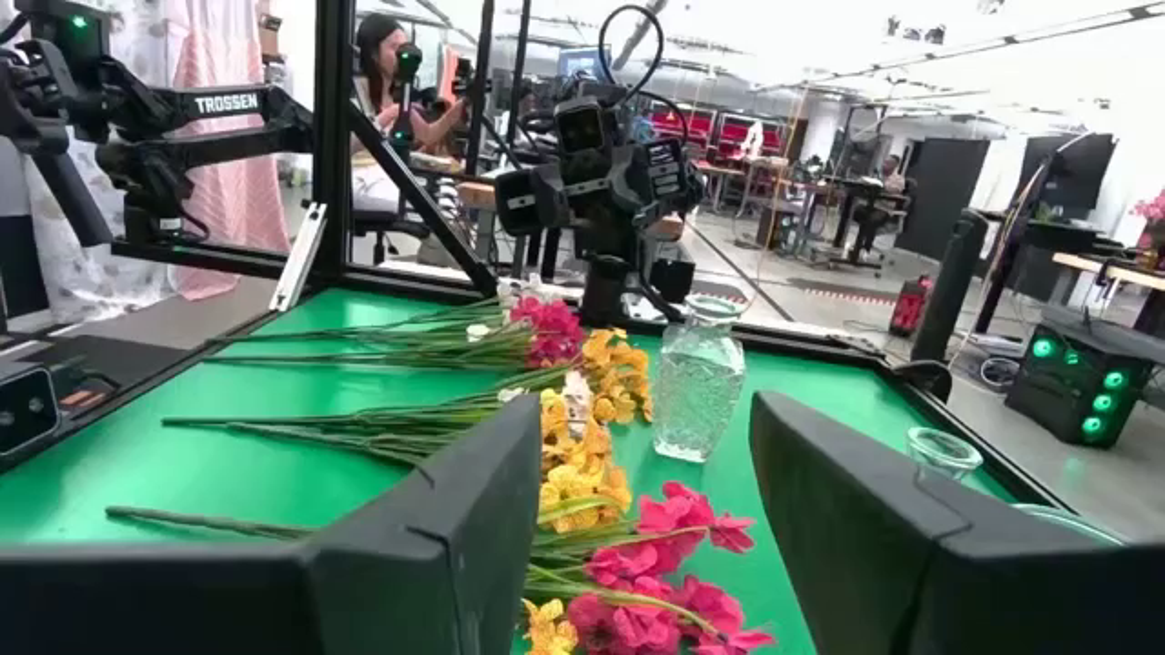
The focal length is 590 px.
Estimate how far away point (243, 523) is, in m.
0.32
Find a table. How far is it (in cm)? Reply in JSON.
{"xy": [364, 423], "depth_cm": 44.6}
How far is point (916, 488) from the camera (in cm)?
6.7
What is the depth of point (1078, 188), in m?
3.52
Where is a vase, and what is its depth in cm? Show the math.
Position in the image: (701, 381)
Endpoints: (683, 459), (716, 295)
Size in pixels = √((716 − 683)² + (459 − 295)²) = 167 px
Physical size ≈ 13.8 cm
Distance = focal length × physical size ÷ size in pixels = 590 × 13.8 ÷ 167 = 48.8 cm
